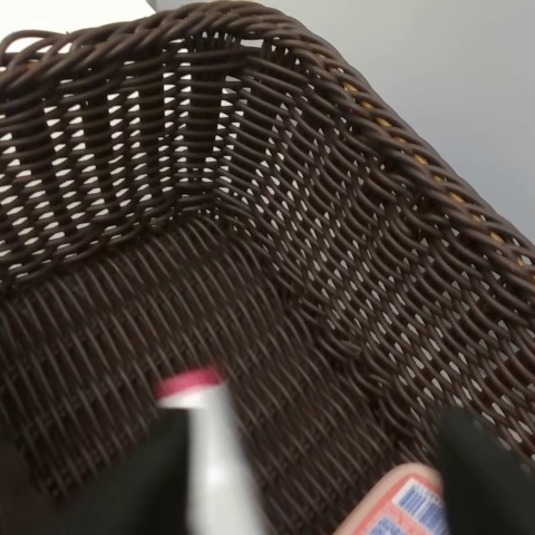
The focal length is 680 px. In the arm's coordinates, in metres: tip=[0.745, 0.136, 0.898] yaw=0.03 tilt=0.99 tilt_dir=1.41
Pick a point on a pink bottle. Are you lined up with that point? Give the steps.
Pink bottle: at (404, 506)
Going straight down, the gripper lands: below the picture
Offset right in the picture: about 0.079 m
Offset up in the picture: about 0.022 m
Picture right, in the arm's axes = (cos(yaw), sin(yaw)) = (cos(0.03), sin(0.03)) = (1.000, 0.030)
Picture up, in the arm's axes = (-sin(yaw), cos(yaw)) = (-0.030, 1.000)
Move = offset right * picture right + offset up * picture up = 0.079 * (1.000, 0.030) + 0.022 * (-0.030, 1.000) = (0.078, 0.024) m
Goal = tip + move = (0.745, 0.136) + (0.078, 0.024) = (0.823, 0.160) m
Length of the move = sqrt(0.078^2 + 0.024^2) = 0.082 m
Lined up (within 0.02 m)? 0.082 >= 0.02, so no
